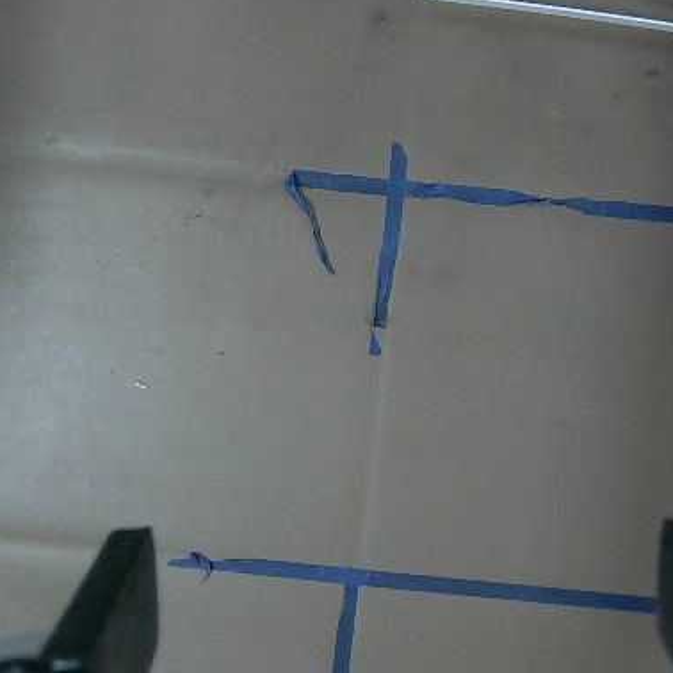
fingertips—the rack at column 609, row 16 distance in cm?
40.3cm away.
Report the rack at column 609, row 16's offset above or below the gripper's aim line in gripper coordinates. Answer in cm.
Shift 15.5cm up.
